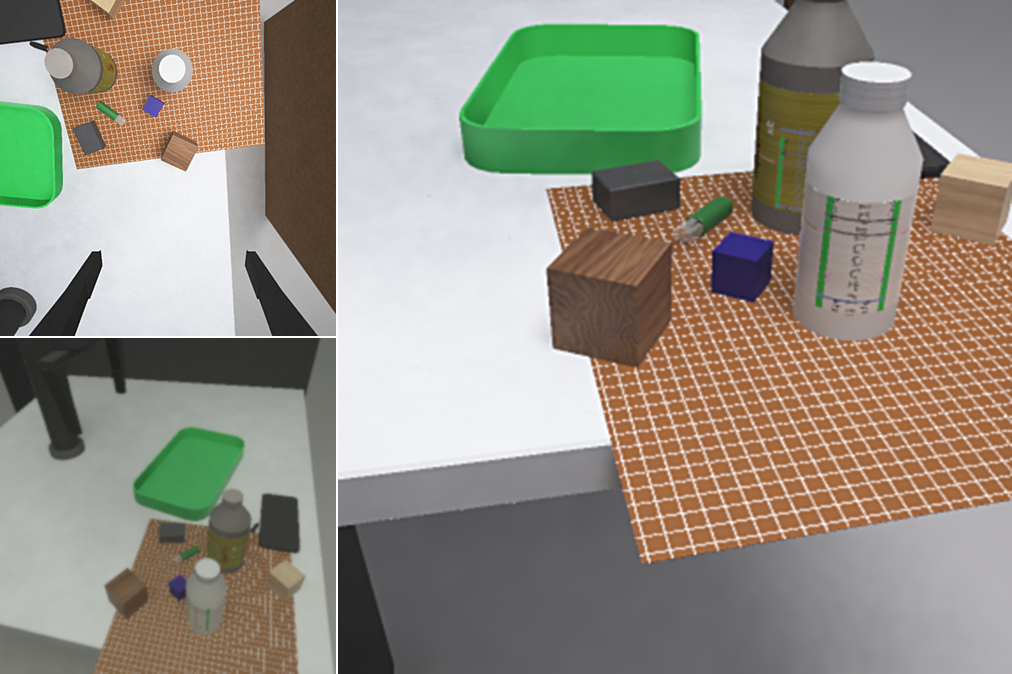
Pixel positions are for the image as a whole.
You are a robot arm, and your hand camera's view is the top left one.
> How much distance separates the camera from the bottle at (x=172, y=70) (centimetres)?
roughly 29.9 centimetres
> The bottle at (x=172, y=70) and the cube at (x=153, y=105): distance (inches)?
roughly 4.5 inches
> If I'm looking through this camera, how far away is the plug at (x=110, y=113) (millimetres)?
roughly 427 millimetres
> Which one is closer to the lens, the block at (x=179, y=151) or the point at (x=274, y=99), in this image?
the block at (x=179, y=151)
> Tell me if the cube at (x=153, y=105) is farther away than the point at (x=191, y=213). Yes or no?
no
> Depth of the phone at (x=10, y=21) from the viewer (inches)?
roughly 15.5 inches
